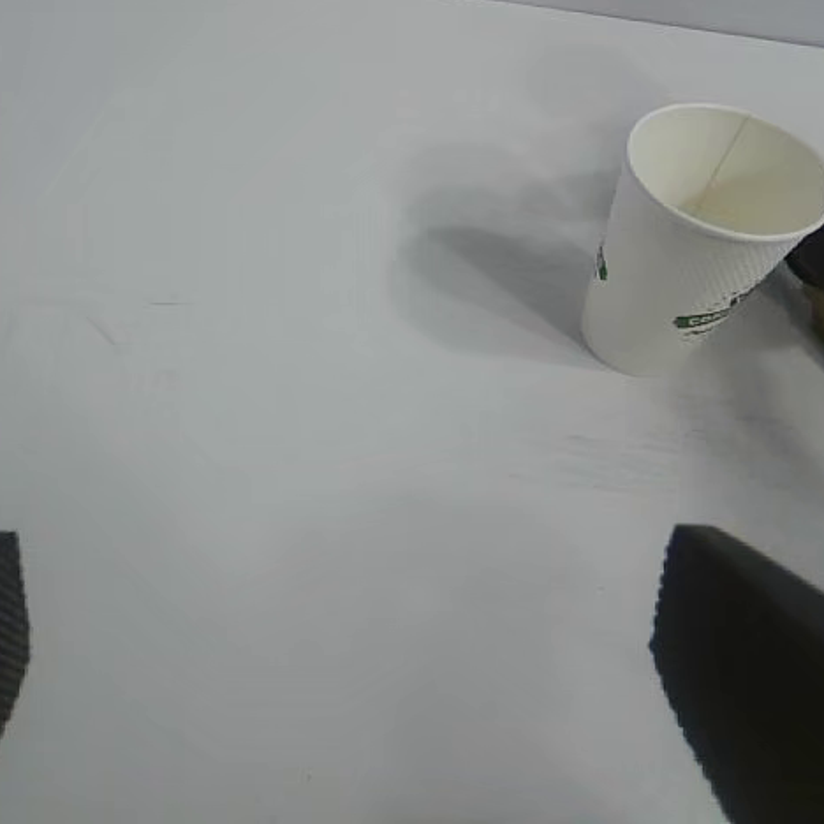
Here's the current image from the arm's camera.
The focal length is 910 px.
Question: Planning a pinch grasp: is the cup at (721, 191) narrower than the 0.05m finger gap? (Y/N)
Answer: N

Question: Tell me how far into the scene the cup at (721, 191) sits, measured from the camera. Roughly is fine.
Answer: around 45cm

